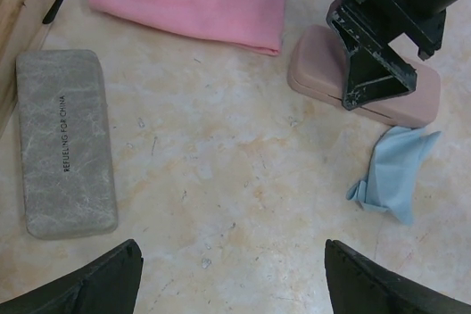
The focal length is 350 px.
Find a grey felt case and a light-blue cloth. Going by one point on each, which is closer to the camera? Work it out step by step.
Grey felt case: at (62, 111), depth ≈ 28.5 cm
Light-blue cloth: at (400, 152), depth ≈ 37.2 cm
Comparison: 28.5 < 37.2
Closer: grey felt case
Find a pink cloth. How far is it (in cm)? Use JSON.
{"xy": [241, 17], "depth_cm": 35.6}
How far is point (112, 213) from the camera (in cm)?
27.8
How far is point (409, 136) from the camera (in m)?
0.381
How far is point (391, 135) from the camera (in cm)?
37.9
